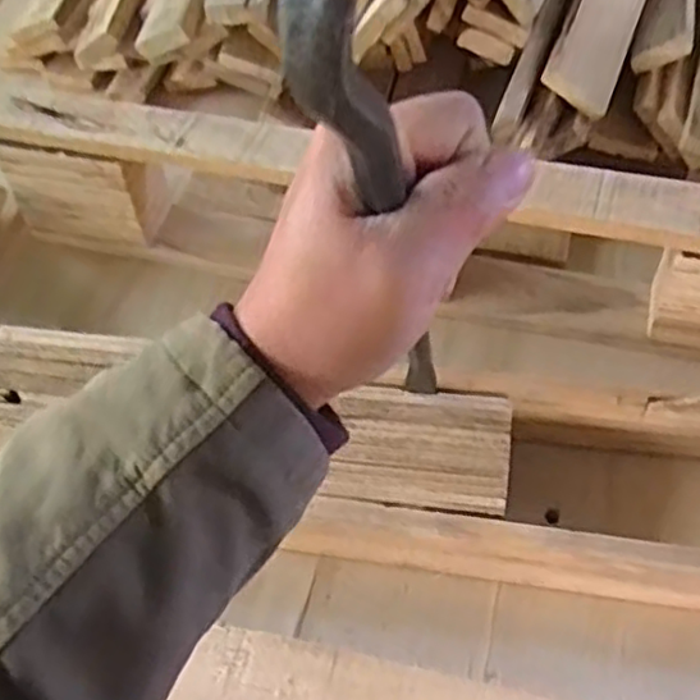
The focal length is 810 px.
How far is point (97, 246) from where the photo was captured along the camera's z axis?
0.755m

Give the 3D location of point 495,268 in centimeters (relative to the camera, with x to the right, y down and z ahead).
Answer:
(11.6, -6.4, 65.0)

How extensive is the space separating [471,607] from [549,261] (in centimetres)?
30.8

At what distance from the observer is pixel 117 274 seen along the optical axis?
2.542 ft

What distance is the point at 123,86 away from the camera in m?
0.858

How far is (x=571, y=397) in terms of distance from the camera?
21.31 inches

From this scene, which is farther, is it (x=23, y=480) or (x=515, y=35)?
(x=515, y=35)

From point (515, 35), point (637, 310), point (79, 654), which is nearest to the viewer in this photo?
point (79, 654)

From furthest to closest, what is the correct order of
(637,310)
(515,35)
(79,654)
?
(515,35) → (637,310) → (79,654)

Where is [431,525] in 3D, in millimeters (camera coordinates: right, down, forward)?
(50, 107, 488)

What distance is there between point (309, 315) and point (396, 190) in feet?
0.161

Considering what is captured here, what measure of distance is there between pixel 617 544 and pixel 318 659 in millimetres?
194

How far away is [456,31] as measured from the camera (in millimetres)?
758

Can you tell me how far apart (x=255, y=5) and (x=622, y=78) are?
0.317 m

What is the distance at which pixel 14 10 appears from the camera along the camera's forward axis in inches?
37.14

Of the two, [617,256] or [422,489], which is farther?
[617,256]

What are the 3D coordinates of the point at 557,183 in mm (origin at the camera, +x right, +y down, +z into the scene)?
(145, -115, 579)

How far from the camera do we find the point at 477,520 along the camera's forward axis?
489 mm

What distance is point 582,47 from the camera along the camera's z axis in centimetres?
69.5

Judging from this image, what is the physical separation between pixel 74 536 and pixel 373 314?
0.408ft

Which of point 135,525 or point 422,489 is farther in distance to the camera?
point 422,489

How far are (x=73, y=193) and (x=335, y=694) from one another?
18.29 inches

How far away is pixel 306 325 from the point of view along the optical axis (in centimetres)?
27.1
